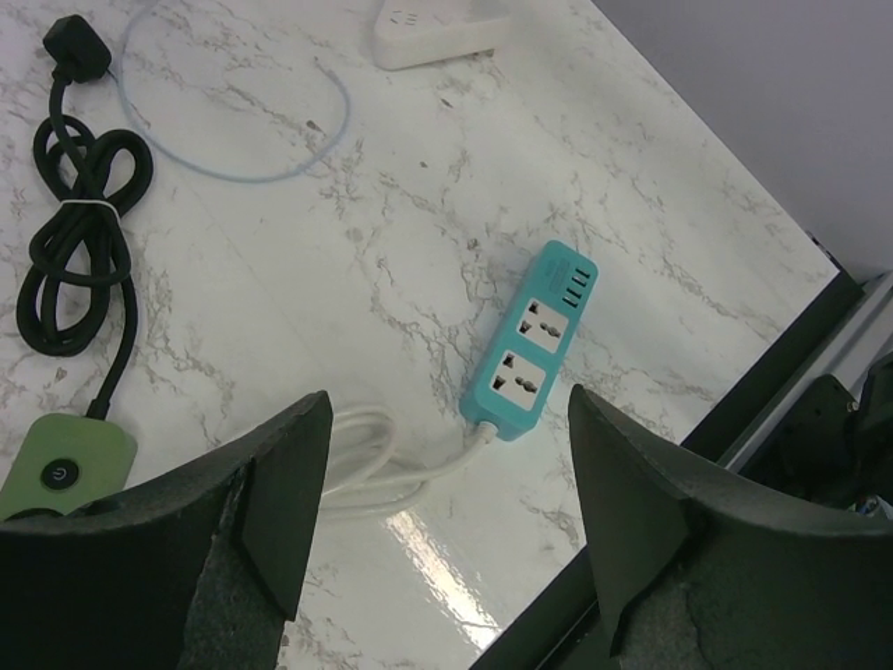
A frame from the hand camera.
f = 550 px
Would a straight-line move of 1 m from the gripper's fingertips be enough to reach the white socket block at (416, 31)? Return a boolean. true
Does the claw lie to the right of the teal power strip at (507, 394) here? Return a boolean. false
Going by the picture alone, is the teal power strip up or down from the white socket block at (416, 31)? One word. down
